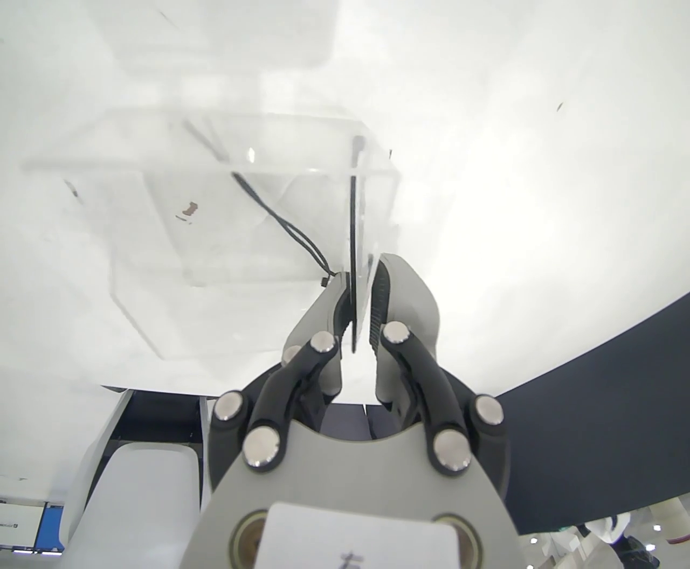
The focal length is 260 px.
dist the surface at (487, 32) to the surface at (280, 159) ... 7.6 centimetres.
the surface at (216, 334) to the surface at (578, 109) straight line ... 21.8 centimetres.
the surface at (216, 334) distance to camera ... 16.6 centimetres.
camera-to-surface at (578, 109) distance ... 9.4 centimetres.
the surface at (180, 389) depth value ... 21.6 centimetres.
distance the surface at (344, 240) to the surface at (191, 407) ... 82.4 centimetres.
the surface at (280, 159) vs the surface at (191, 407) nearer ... The surface at (280, 159).
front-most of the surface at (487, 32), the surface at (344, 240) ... The surface at (487, 32).
